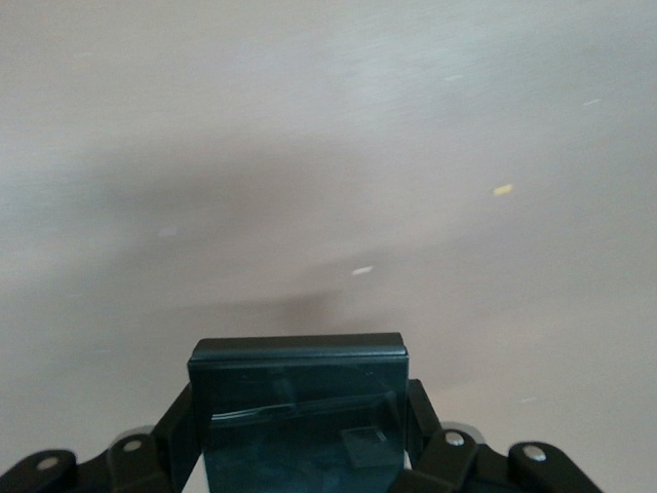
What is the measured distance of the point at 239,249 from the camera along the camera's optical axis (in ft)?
0.647

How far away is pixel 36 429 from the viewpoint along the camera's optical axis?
214mm

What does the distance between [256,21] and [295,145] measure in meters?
0.055

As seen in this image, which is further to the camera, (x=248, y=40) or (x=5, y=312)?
(x=5, y=312)

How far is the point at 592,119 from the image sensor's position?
0.196 metres

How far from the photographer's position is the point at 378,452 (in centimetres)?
13.3

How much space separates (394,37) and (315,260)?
0.110 meters

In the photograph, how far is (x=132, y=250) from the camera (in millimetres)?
193

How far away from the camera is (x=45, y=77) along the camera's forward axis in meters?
0.169

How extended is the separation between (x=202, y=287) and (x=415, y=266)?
11.0 cm

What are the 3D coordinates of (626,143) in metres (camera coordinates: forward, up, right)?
(0.201, 0.054, 0.151)

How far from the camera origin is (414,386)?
14.2 centimetres

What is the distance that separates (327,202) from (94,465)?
0.444 feet

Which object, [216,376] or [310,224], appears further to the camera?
[310,224]

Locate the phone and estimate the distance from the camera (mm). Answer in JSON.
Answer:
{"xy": [299, 412], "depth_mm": 129}

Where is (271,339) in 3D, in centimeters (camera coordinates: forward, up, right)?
(13.6, -3.1, -2.0)

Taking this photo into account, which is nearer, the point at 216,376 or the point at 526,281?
the point at 216,376

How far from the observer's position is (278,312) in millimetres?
209
